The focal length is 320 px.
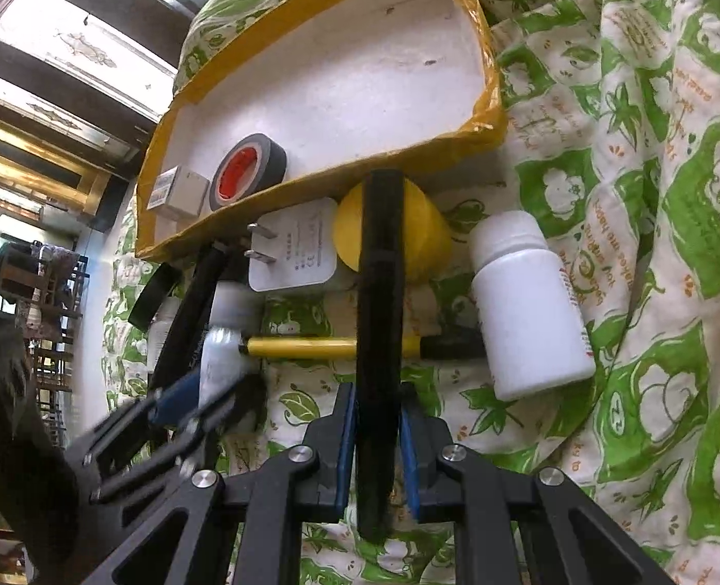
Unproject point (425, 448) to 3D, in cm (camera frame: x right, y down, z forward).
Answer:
(1.7, 4.2, 7.7)

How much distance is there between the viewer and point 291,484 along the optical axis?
2.52 inches

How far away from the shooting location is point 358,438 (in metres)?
0.103

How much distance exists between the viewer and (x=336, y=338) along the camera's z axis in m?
0.139

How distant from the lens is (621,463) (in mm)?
57

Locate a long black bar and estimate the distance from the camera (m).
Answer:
(379, 333), 0.102 m

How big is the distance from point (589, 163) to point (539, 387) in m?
0.084

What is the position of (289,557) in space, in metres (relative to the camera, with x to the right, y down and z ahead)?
(-0.014, 0.049, 0.043)

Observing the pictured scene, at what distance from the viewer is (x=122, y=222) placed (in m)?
0.316

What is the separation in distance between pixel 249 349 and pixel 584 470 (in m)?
0.154

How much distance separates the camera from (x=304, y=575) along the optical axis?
125 mm

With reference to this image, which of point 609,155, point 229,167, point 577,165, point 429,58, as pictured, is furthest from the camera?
point 229,167

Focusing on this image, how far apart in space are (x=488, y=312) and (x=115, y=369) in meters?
0.345

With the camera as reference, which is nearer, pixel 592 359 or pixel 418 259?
pixel 592 359

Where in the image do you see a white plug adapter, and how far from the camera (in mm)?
[295,253], 138 mm

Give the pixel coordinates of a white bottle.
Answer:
(528,307)

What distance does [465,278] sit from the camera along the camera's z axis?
123mm

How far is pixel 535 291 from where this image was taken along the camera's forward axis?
0.085m

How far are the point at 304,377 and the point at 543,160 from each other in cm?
14.8

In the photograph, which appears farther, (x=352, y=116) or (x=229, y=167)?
(x=229, y=167)

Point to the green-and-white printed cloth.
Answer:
(688, 220)
